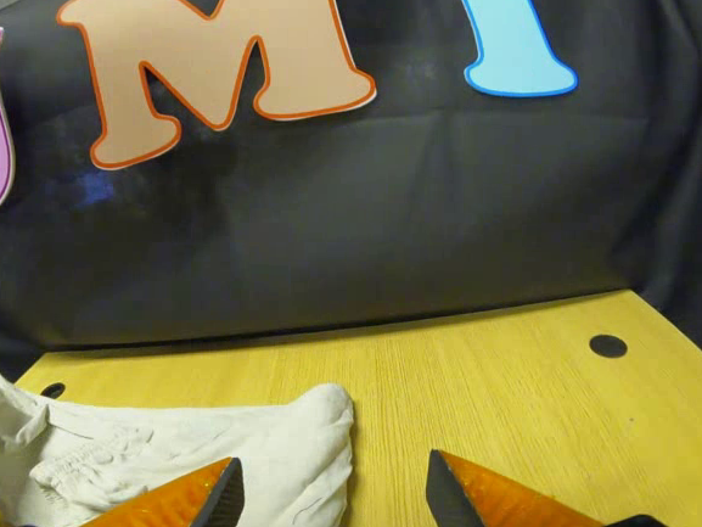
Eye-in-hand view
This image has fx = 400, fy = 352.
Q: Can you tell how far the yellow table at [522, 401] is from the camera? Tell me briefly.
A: Roughly 38.9 centimeters.
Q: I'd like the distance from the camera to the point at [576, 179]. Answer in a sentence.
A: Its depth is about 46.4 centimeters.
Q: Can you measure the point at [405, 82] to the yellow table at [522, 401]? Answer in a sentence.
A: It's about 44.9 centimeters.
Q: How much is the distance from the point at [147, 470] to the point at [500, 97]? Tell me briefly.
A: Approximately 63.9 centimeters.
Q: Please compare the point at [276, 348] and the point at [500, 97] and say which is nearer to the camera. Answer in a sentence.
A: The point at [500, 97] sits closer.
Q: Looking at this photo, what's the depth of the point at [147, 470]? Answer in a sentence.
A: It's roughly 30.8 centimeters from the lens.
